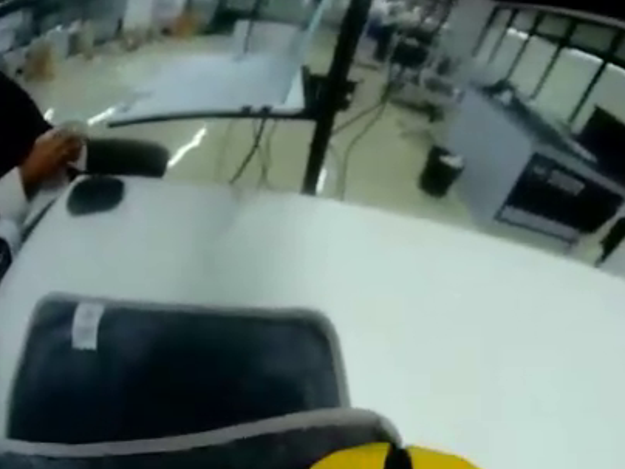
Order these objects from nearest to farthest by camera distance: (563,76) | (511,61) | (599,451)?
(599,451) → (563,76) → (511,61)

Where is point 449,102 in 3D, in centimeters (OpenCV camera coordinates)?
(116.7, -126.7, 267.9)

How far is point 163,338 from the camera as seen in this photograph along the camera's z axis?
265 mm

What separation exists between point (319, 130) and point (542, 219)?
1.841 meters

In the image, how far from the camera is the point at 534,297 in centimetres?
39.2

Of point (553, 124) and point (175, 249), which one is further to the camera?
point (553, 124)

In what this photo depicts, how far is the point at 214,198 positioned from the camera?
0.437m

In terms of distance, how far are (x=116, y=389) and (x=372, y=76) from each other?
12.362ft

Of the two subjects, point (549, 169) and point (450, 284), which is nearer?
point (450, 284)

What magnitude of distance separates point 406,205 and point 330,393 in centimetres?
180.5

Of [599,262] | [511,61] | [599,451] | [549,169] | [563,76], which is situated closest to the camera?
[599,451]

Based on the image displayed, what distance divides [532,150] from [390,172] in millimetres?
975

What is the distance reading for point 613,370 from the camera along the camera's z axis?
299 millimetres

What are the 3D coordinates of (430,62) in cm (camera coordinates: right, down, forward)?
(123.2, -209.7, 333.3)

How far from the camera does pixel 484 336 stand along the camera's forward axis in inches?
12.72

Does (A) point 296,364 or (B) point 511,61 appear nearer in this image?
(A) point 296,364

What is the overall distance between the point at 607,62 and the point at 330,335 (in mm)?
4214

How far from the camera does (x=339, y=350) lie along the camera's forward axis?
0.271 m

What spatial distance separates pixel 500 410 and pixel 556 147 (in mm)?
1833

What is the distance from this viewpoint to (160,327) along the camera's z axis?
27.3 centimetres

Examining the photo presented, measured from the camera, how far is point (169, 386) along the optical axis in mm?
232

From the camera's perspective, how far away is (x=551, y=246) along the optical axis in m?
1.860

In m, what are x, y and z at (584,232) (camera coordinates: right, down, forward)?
(1.863, -0.103, 1.731)
